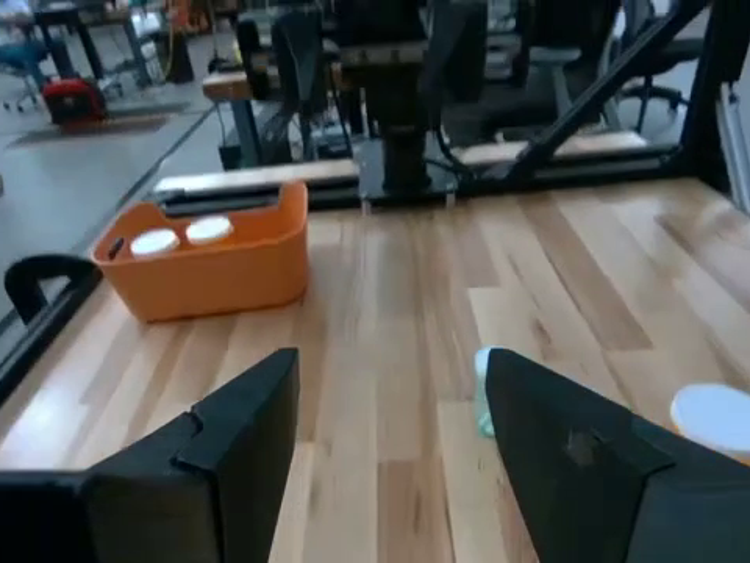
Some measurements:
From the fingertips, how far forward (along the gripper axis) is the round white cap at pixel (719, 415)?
4.8 in in the pointing direction.
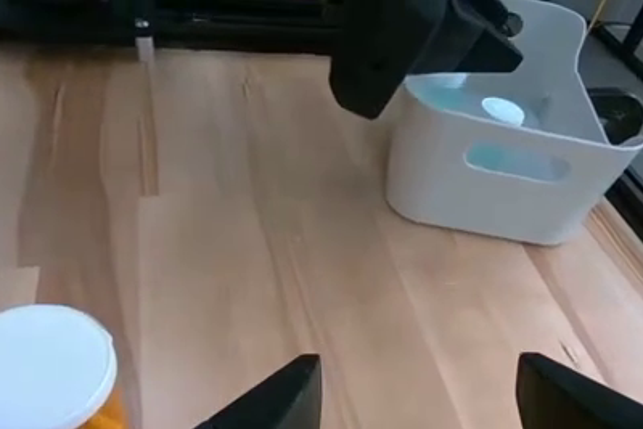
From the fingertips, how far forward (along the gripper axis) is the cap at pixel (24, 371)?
1.4 in in the pointing direction.
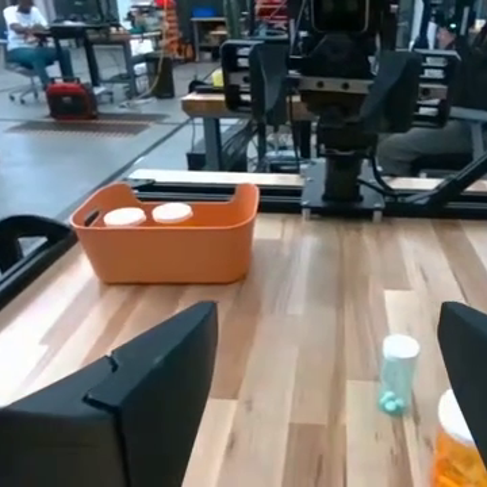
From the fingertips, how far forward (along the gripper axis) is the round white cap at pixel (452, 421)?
4.4 in in the pointing direction.
